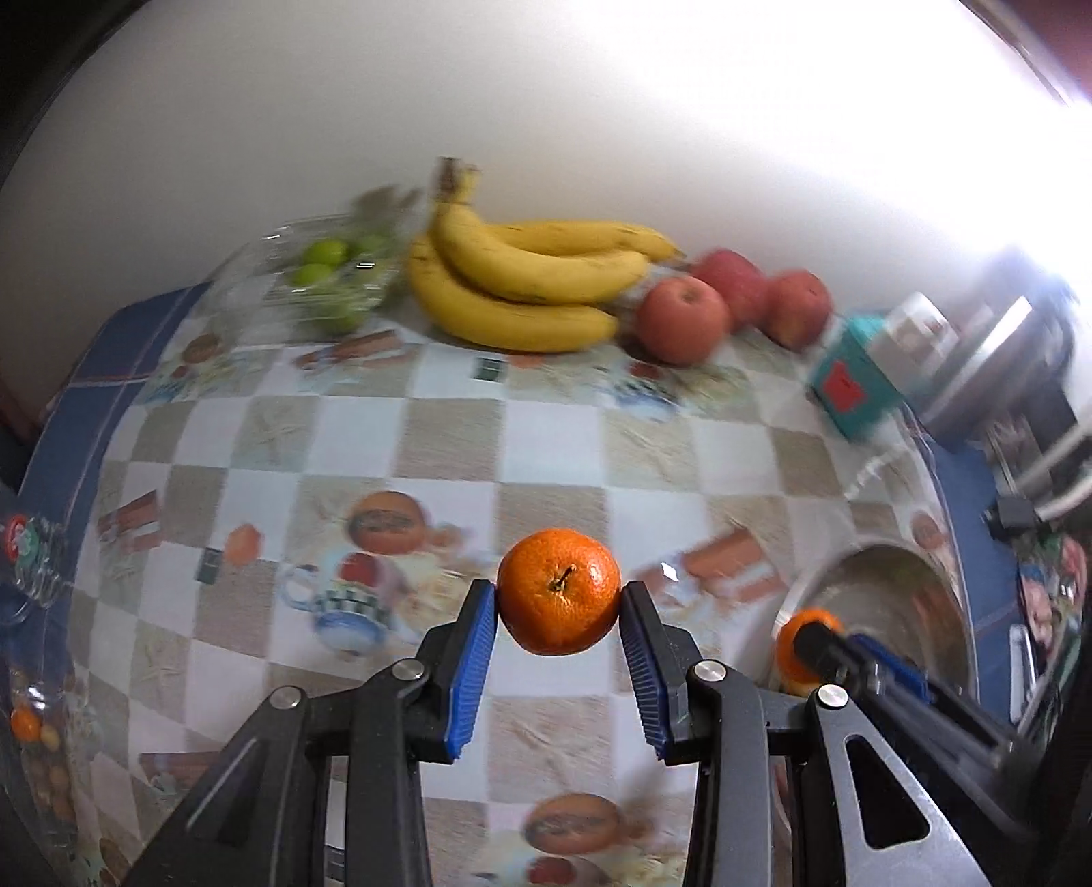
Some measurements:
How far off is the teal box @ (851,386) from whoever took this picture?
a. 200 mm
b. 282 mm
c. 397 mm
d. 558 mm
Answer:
b.
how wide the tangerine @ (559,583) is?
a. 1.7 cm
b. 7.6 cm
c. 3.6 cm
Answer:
c.
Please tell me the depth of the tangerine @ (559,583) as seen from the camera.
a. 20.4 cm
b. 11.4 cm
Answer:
b.
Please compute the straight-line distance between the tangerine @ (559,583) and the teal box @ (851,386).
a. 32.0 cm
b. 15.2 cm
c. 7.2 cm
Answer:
a.
